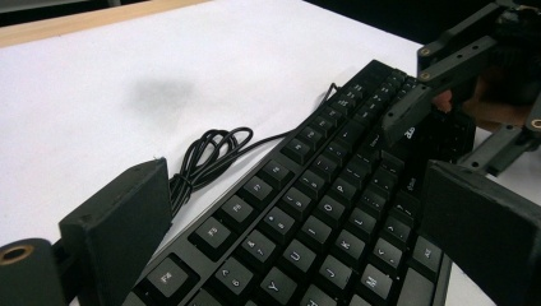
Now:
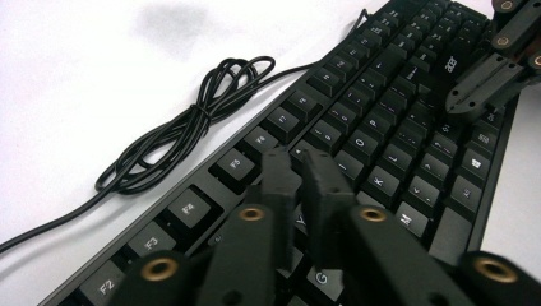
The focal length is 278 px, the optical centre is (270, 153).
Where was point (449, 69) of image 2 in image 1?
[408, 135]
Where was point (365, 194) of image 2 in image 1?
[333, 258]
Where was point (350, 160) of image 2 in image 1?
[319, 224]
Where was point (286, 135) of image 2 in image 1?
[260, 203]
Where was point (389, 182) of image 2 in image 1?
[355, 245]
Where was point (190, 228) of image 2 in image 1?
[167, 297]
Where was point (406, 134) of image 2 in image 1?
[370, 198]
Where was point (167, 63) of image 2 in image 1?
[155, 133]
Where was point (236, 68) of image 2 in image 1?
[218, 138]
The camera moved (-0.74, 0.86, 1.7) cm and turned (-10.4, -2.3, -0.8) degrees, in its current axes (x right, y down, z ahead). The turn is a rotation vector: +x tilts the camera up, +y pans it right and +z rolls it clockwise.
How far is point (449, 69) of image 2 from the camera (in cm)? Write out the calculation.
Same point in image 1: (408, 135)
Lens distortion: small
With the camera's turn undone = (408, 135) rotated by (10.4, 2.3, 0.8) degrees = (427, 84)
Disparity in x = 427 - 449 = -22 px
Pixels from centre = 427 - 270 = 157 px
Depth = (focal length * move right - pixels from centre * move ahead) / disparity = (278 * (-0.74) - 157 * 1.7) / (-22) = (-205.72 - 266.9) / (-22) = -472.62 / (-22) = 21.5 cm
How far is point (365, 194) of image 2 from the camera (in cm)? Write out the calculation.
Same point in image 1: (333, 258)
Lens distortion: small
With the camera's turn undone = (333, 258) rotated by (10.4, 2.3, 0.8) degrees = (340, 205)
Disparity in x = 340 - 365 = -25 px
Pixels from centre = 340 - 270 = 70 px
Depth = (focal length * move right - pixels from centre * move ahead) / disparity = (278 * (-0.74) - 70 * 1.7) / (-25) = (-205.72 - 119) / (-25) = -324.72 / (-25) = 13.0 cm
